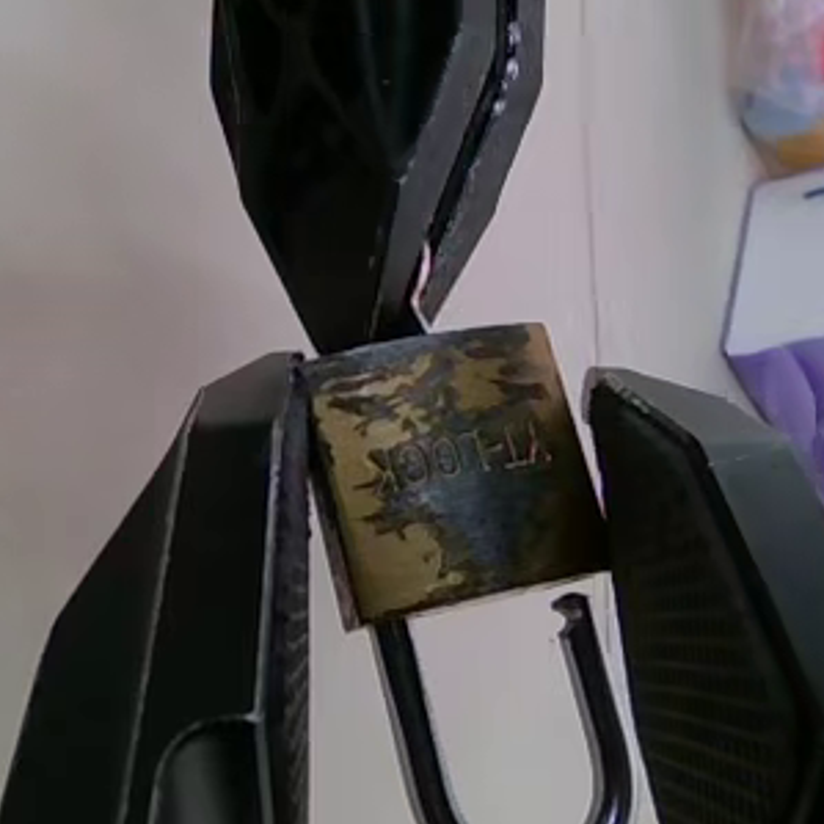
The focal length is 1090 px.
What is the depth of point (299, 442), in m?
0.090
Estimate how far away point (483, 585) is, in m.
0.093
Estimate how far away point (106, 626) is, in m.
0.065
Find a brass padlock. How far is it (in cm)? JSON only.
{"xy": [456, 489], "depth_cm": 9.4}
